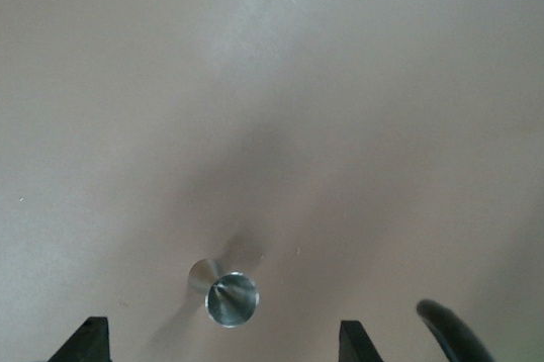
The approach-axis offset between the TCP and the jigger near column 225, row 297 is 0.19 metres.
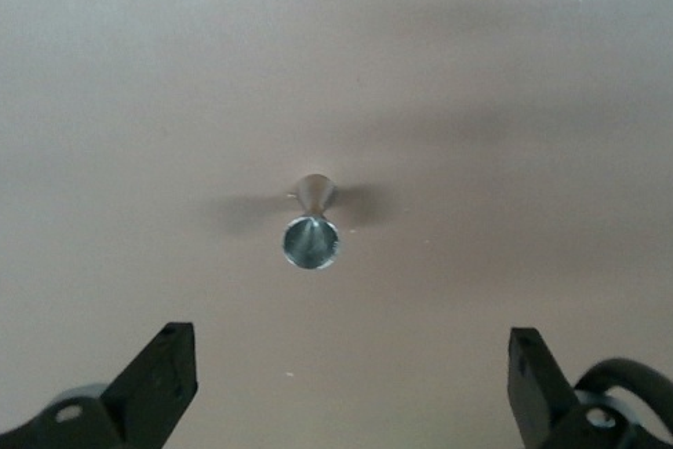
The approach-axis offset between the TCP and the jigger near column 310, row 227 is 0.29 metres.
